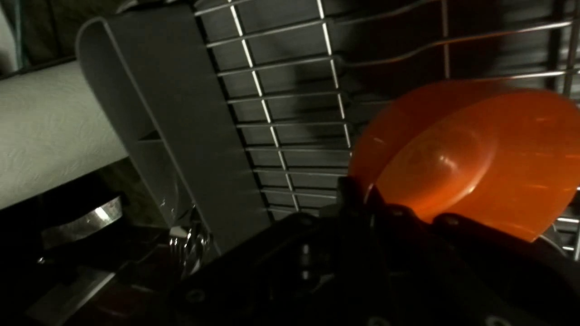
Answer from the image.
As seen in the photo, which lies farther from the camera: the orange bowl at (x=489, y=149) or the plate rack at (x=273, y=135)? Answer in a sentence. The plate rack, it's more distant.
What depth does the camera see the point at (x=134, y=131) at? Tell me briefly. Close to 308 millimetres.
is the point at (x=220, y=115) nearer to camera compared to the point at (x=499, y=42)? No
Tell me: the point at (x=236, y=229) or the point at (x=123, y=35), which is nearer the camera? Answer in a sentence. The point at (x=123, y=35) is closest.
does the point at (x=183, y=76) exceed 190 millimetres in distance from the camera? Yes
